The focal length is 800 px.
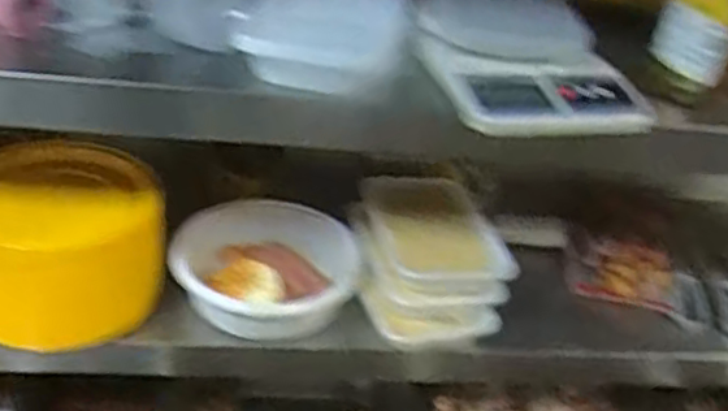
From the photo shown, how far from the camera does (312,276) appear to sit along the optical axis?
77.7cm

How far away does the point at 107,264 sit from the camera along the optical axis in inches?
26.10

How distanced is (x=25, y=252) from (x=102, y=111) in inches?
5.22

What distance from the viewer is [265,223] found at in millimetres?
798

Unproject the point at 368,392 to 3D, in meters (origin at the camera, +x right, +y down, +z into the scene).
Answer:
(0.006, 0.226, 0.975)

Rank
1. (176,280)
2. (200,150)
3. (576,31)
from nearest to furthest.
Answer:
1. (576,31)
2. (176,280)
3. (200,150)

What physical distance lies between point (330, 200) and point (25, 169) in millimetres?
304

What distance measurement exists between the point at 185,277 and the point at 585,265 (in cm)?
42.3

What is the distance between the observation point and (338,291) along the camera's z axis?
0.726 meters

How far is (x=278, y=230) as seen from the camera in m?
0.794

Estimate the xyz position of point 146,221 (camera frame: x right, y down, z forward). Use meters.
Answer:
(-0.185, 0.014, 0.688)

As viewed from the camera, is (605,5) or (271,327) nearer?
(271,327)

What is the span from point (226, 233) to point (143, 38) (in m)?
0.214

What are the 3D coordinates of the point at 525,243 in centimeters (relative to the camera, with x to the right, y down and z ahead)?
(18.4, 4.4, 90.5)

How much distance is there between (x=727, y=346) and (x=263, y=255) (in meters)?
0.478

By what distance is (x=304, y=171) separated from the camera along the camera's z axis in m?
0.851

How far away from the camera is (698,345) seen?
807 mm

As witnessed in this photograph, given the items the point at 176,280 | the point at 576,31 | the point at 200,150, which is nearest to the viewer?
the point at 576,31

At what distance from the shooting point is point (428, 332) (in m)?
0.739

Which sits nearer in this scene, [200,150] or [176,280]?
[176,280]

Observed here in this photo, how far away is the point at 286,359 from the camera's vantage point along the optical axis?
0.760 metres

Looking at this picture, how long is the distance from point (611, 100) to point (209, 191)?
0.428m

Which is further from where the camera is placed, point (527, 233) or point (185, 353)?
point (527, 233)
